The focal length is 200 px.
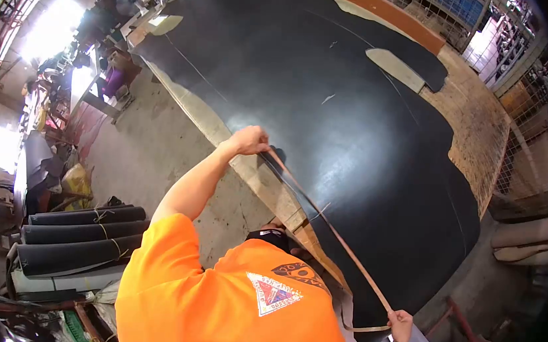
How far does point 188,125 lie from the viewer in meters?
1.679

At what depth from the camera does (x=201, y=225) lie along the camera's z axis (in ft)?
4.975

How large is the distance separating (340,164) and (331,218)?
0.536 feet

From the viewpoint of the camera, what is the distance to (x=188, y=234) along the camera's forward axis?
0.281 meters

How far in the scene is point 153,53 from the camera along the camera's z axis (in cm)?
89.0

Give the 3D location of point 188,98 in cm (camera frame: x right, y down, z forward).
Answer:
(-35.5, -30.2, 75.8)

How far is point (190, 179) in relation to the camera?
1.248ft

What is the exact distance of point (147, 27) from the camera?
1022 mm

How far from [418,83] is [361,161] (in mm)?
442

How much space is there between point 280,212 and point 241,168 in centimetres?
18.9

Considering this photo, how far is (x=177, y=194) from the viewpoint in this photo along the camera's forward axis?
0.360 meters

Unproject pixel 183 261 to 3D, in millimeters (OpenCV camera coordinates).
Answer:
(-110, 113, 216)

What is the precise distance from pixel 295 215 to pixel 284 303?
39.5cm

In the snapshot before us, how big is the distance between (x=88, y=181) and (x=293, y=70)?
2877 millimetres

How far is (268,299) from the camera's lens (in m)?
0.206

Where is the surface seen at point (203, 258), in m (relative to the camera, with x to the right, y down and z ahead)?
(-0.572, 0.724, 1.501)

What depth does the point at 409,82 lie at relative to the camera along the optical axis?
612mm

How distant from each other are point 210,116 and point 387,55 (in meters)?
0.767
